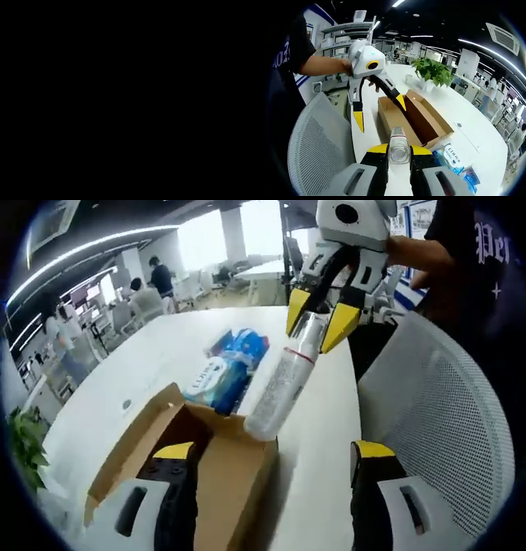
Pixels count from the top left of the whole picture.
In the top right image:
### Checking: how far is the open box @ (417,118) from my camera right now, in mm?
Roughly 388 mm.

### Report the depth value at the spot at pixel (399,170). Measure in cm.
The camera is 23.6 cm from the spot at pixel (399,170).

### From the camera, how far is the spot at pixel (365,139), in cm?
It's roughly 31.6 cm from the lens.

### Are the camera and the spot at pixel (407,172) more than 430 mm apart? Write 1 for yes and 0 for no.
0

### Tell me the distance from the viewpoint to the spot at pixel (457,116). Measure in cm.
About 54.1 cm from the camera.

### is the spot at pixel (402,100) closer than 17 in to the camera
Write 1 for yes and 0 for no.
1

